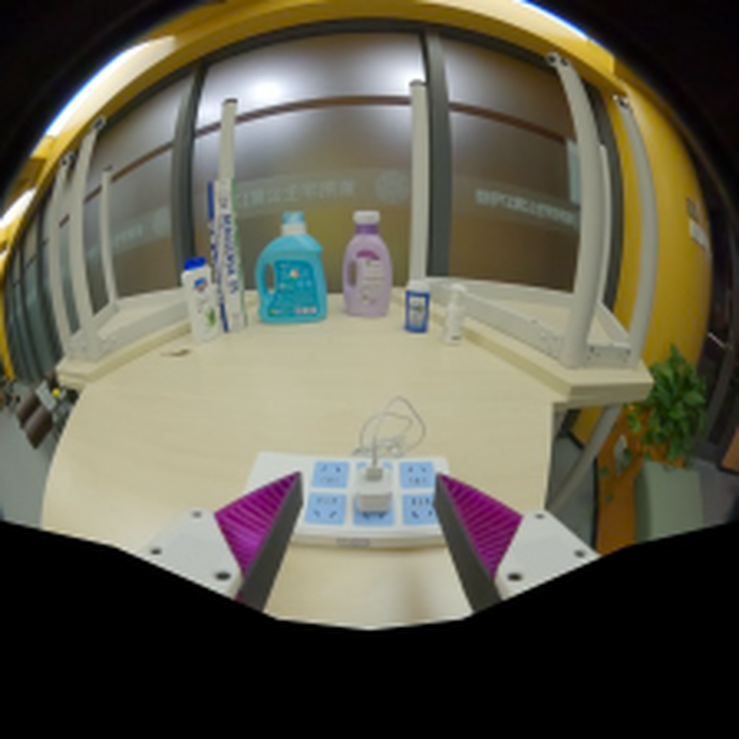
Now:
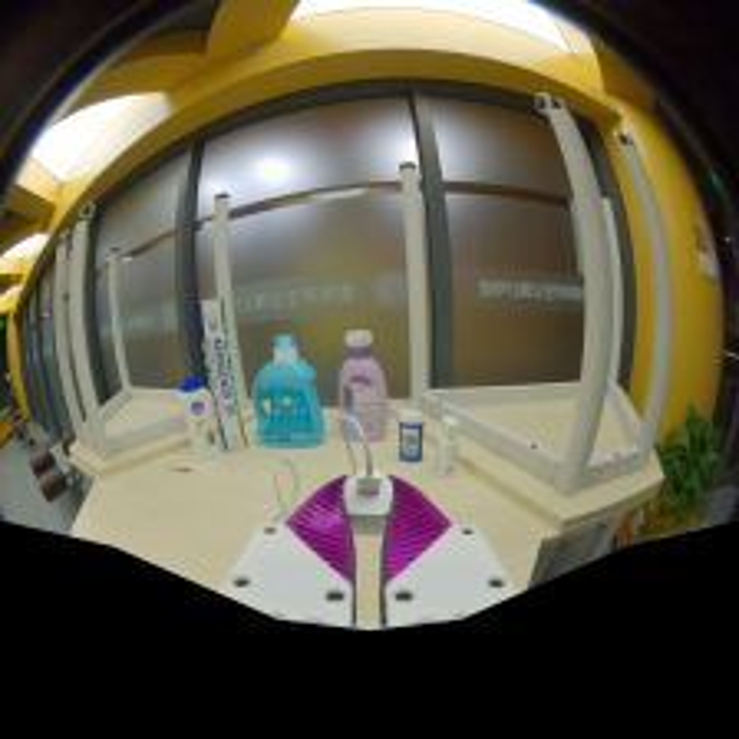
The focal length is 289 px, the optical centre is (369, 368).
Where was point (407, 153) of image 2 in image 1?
[415, 75]
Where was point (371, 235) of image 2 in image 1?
[374, 139]
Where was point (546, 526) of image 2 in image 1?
[554, 392]
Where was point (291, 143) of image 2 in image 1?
[301, 62]
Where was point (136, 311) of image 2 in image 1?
[126, 224]
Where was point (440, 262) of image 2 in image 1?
[441, 166]
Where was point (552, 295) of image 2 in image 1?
[544, 213]
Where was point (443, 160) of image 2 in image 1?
[450, 85]
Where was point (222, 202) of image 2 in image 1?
[230, 106]
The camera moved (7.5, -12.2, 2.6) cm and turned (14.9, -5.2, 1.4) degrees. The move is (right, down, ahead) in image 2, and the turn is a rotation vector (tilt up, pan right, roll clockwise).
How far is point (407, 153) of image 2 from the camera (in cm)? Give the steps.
Same point in image 1: (415, 75)
Lens distortion: too large to triangulate
Depth ~ 80.5 cm
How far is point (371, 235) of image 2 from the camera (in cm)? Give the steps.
Same point in image 1: (374, 139)
Lens distortion: too large to triangulate
Depth ~ 90.8 cm
